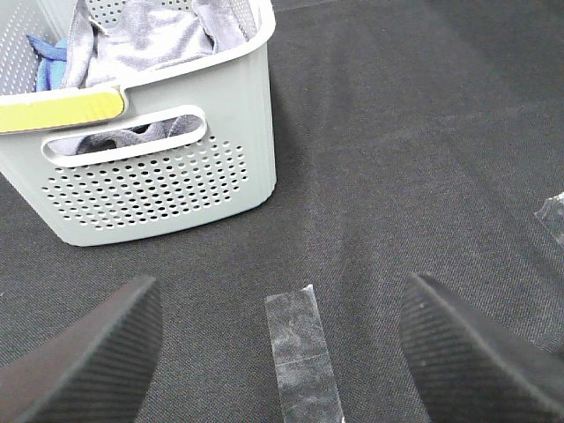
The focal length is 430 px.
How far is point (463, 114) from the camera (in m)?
0.527
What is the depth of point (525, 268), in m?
0.389
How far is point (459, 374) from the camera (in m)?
0.089
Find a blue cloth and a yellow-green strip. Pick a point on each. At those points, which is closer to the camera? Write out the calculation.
Blue cloth: pixel (48, 53), depth ≈ 51.2 cm
Yellow-green strip: pixel (62, 110), depth ≈ 29.2 cm
Comparison: 29.2 < 51.2
Closer: yellow-green strip
